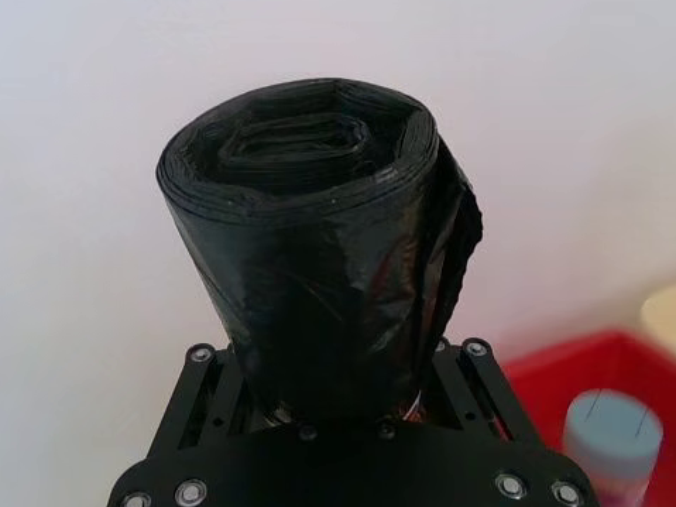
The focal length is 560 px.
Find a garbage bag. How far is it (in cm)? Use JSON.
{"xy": [321, 201], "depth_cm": 7.9}
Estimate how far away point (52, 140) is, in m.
0.245
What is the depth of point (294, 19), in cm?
27.9
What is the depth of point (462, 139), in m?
0.351
